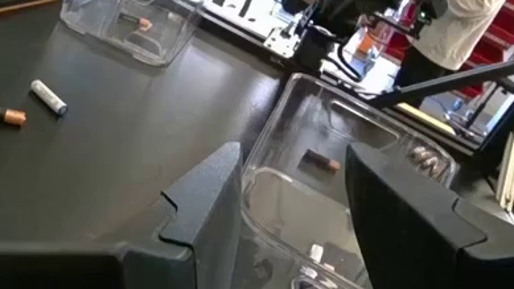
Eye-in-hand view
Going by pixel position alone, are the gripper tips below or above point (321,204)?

Above

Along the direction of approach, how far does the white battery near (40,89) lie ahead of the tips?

25.0 cm

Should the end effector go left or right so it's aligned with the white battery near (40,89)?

Left

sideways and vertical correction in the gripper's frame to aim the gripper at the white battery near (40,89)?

Left 19.7 cm and down 7.2 cm

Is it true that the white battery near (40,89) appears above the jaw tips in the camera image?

Yes

